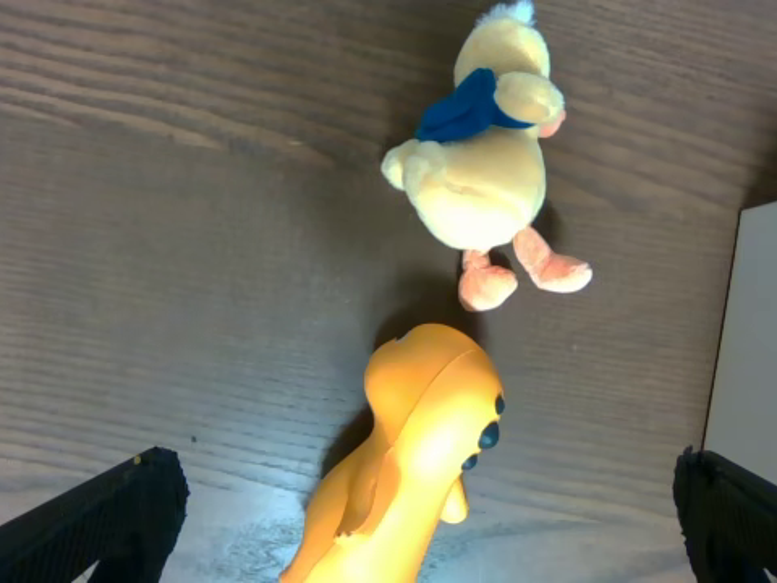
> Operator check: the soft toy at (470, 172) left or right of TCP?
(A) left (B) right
B
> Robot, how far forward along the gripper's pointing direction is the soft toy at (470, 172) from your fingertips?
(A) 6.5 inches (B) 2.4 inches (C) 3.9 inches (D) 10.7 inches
A
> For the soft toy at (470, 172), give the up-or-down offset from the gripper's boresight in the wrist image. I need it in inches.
Up 0.7 inches
